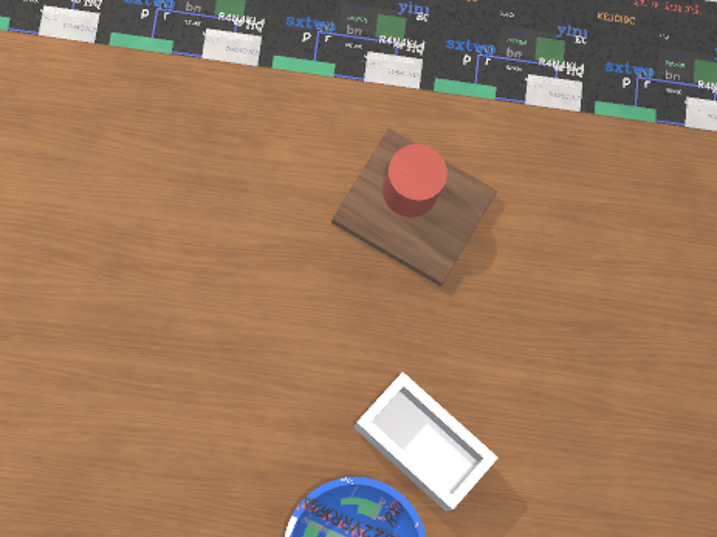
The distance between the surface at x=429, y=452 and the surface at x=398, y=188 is 16.9 centimeters.
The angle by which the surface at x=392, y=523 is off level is 52 deg.
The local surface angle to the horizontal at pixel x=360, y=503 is 51 deg.
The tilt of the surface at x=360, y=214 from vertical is 90 deg.
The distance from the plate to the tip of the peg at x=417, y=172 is 3.7 centimeters.
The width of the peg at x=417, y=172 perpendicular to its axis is 3.7 centimeters.
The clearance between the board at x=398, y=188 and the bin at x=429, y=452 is 6.8 centimeters.
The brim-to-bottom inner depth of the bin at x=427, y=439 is 2.2 centimeters.
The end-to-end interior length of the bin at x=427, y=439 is 6.7 centimeters.
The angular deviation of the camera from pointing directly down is 15 deg.
